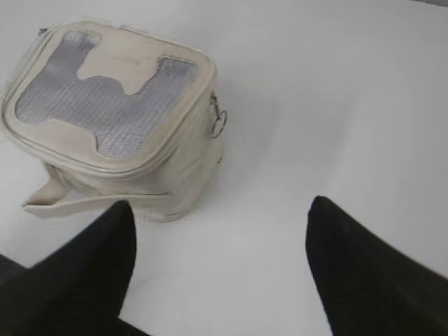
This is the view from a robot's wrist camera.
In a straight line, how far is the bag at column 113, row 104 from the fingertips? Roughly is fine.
8 inches
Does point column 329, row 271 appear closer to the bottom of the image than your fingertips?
yes
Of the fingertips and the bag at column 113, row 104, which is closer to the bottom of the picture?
the fingertips
